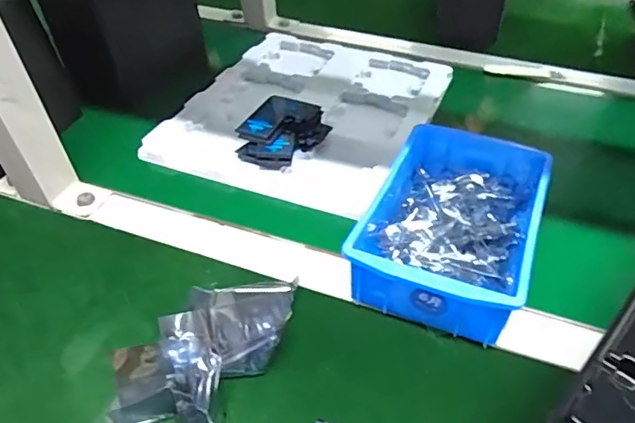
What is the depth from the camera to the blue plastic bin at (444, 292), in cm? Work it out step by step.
Opposite edges: (476, 134), (419, 323)
Real size parallel to the image plane ~ 17.1 cm
Size in the image = sqrt((476 - 419)**2 + (323 - 134)**2) = 197 px
Focal length ~ 500 px
Distance = focal length * real size / size in the image = 500 * 17.1 / 197 = 43.4 cm
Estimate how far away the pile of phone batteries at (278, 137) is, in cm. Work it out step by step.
Opposite edges: (247, 162), (312, 104)
Real size parallel to the image plane ~ 9.3 cm
Size in the image = sqrt((312 - 247)**2 + (162 - 104)**2) = 87 px
Distance = focal length * real size / size in the image = 500 * 9.3 / 87 = 53.4 cm
